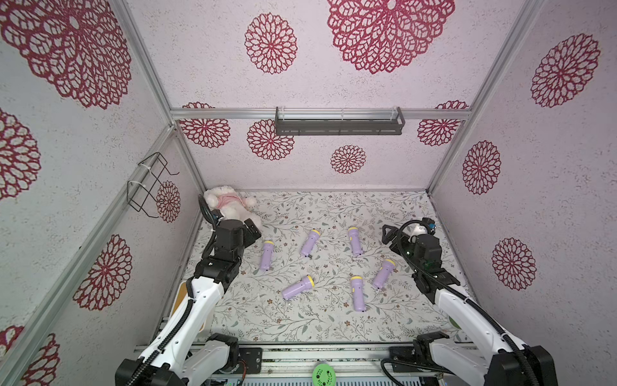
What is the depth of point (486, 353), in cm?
45.8
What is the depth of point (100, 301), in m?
0.652
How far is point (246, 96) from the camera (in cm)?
90.0
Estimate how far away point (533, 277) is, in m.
0.722
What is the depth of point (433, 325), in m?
0.831
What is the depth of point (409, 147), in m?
1.095
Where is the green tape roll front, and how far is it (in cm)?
(323, 374), 69.2 cm
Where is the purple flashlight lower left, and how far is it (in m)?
(308, 282), 0.885 m
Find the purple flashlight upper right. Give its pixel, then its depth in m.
(353, 233), 1.026 m
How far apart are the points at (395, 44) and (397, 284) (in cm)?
83.4
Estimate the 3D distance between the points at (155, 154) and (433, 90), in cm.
103.7
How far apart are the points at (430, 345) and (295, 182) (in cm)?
89.1
